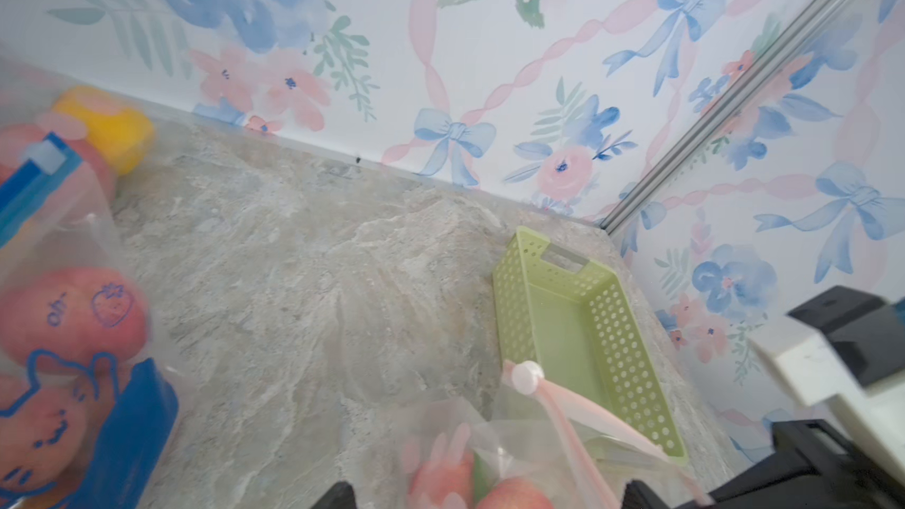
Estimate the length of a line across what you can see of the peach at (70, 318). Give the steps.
Real size ≈ 4.3 cm
Edge pixels: (70, 268), (70, 360)
Size in pixels = 360 − 268 = 92 px
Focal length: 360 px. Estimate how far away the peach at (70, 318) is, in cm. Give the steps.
Distance = focal length × real size / size in pixels = 360 × 4.3 / 92 = 16.8 cm
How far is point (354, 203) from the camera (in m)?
0.474
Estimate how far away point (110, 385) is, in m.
0.187
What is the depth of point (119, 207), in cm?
31.3
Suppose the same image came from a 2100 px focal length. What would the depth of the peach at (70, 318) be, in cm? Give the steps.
Distance = focal length × real size / size in pixels = 2100 × 4.3 / 92 = 98.2 cm
